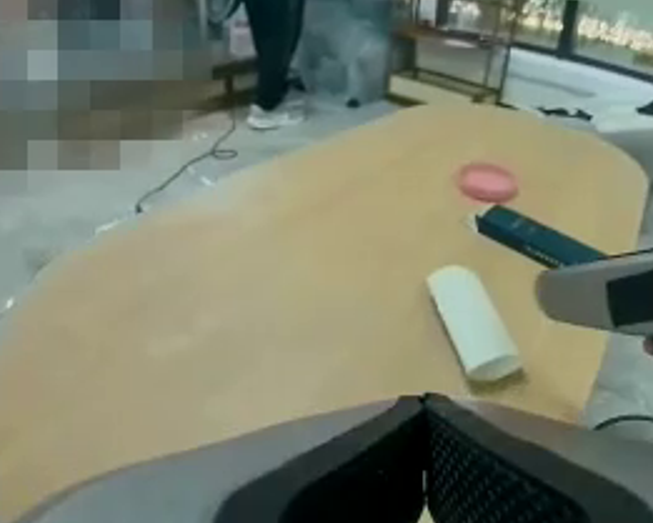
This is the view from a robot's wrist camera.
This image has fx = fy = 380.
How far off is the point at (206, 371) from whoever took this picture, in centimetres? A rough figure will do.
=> approx. 29 cm
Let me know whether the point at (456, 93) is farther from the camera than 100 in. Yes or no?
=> no
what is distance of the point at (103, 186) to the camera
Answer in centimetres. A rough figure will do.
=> approx. 150 cm
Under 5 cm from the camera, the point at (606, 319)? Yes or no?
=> no
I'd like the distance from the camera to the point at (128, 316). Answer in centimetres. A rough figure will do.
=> approx. 34 cm
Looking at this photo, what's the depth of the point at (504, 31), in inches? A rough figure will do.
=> approx. 64 in
